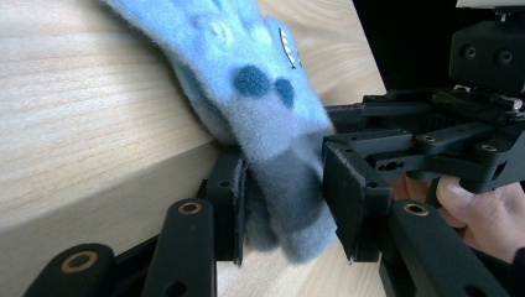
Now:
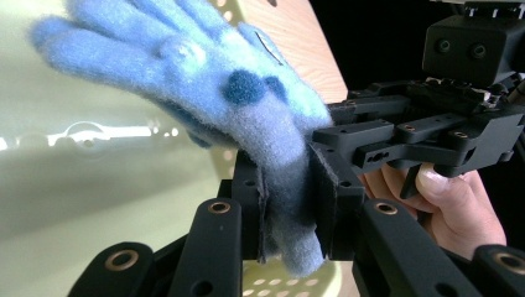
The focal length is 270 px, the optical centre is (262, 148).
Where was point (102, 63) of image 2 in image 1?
moved
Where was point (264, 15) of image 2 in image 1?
out of view
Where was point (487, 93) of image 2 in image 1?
moved
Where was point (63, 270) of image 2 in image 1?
out of view
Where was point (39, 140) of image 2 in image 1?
out of view
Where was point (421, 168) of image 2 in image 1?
moved
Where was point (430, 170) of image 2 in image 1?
moved
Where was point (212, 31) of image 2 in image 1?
moved
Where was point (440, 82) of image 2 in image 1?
moved
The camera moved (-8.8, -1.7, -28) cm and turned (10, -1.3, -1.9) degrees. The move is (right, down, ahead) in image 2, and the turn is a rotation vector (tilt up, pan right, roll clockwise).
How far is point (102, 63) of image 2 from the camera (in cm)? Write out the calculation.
Match in image 1: it moved, so can't triangulate
Depth by eye: about 7.6 cm
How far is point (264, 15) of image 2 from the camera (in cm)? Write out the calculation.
Match in image 1: out of view, so can't triangulate
Depth by eye: about 44.9 cm
